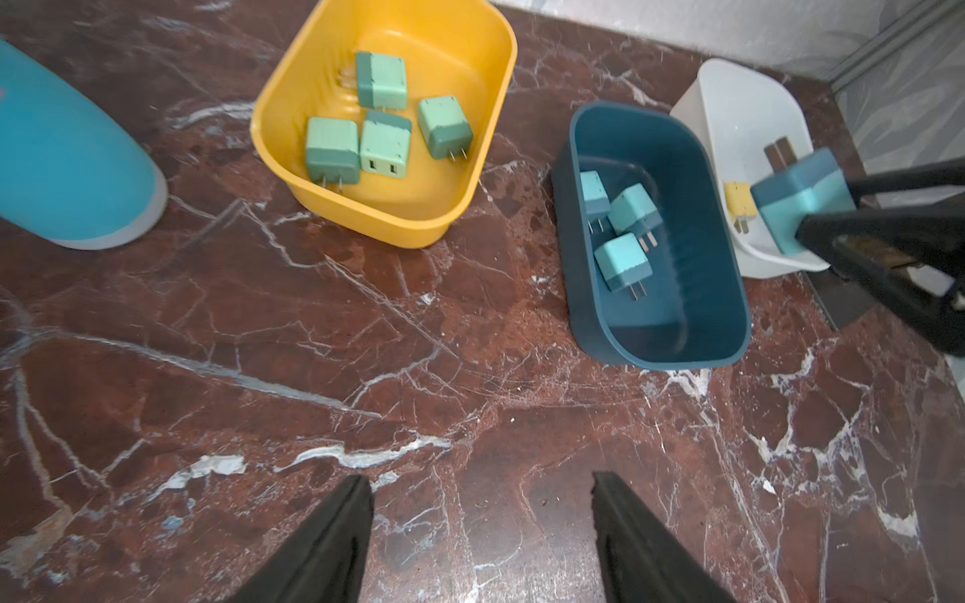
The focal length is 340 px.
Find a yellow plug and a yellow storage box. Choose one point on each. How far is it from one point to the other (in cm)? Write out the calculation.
Yellow plug: at (742, 206), depth ~ 40.6 cm
Yellow storage box: at (454, 40), depth ~ 35.8 cm
Gap in the image plane ~ 37.5 cm
Depth gap = 40.6 - 35.8 = 4.8 cm
Total distance = sqrt(gap in the image plane**2 + depth gap**2) = sqrt(37.5**2 + 4.8**2) = 37.8 cm
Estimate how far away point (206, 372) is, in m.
0.242
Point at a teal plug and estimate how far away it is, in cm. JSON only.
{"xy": [621, 260], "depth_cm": 33.3}
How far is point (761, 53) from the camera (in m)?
0.579
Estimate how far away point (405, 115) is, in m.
0.340
